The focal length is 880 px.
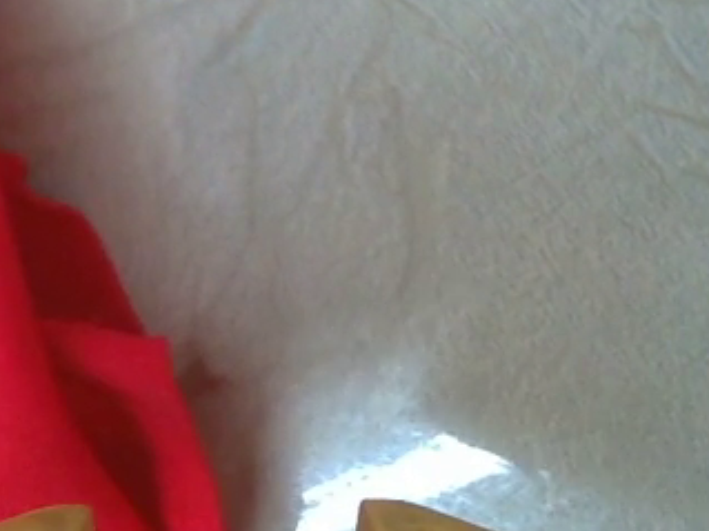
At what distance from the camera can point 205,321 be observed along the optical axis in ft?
0.38

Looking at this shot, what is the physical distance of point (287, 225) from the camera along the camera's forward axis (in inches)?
4.24

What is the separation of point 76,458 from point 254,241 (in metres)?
0.04

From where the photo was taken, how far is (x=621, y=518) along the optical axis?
0.358ft

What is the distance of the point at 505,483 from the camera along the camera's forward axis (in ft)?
0.36

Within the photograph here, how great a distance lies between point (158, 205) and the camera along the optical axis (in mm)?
111

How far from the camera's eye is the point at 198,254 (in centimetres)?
11.2

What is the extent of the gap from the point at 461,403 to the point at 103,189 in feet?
0.17

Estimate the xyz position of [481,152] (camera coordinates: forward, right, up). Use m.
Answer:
(0.099, 0.014, 0.013)

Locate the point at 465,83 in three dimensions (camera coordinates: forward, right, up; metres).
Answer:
(0.097, 0.012, 0.020)

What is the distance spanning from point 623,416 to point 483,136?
0.04 m

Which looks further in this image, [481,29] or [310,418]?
[310,418]

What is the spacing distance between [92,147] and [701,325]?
75 mm

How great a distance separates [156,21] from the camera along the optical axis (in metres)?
0.10

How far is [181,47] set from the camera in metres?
0.10

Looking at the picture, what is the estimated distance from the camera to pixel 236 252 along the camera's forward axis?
0.11 metres

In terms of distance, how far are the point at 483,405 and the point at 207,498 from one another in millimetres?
36

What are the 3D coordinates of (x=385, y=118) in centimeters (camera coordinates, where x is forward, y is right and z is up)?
(10.1, 0.3, 1.7)
